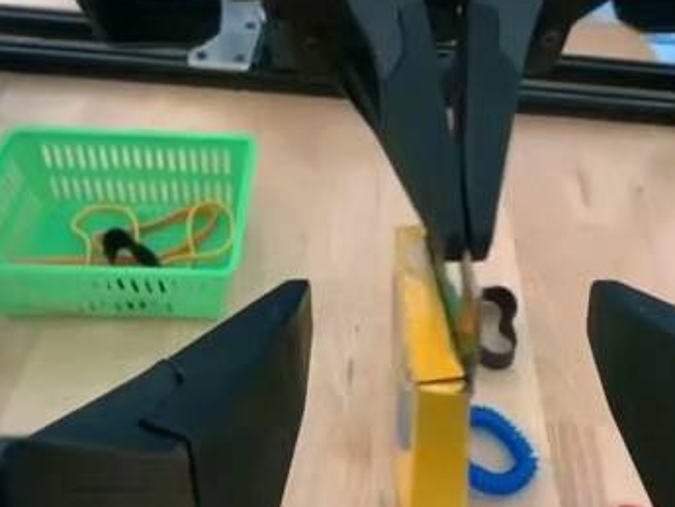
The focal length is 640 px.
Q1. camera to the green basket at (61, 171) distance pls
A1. 40.7 cm

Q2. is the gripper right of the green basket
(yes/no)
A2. Yes

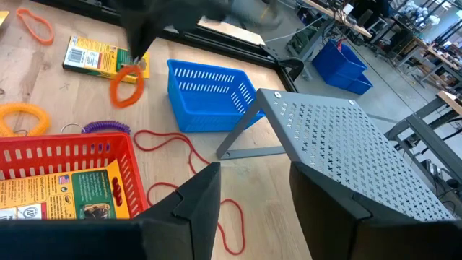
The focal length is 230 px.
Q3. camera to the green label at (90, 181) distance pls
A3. 24.2 cm

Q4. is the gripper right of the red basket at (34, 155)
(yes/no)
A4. Yes

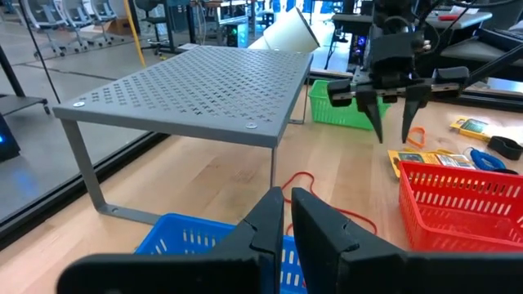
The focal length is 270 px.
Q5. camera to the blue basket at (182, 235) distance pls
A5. 23.6 cm

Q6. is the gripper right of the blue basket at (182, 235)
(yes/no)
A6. Yes

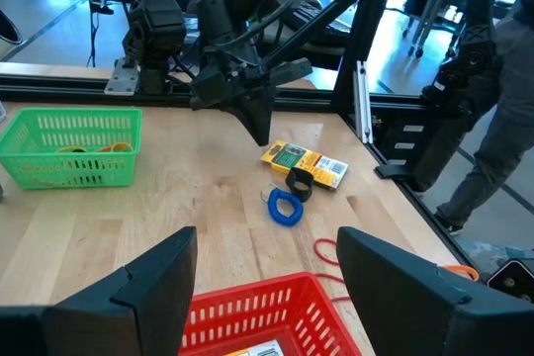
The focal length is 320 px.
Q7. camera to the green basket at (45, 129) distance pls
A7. 42.8 cm

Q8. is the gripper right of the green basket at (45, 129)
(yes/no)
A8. Yes

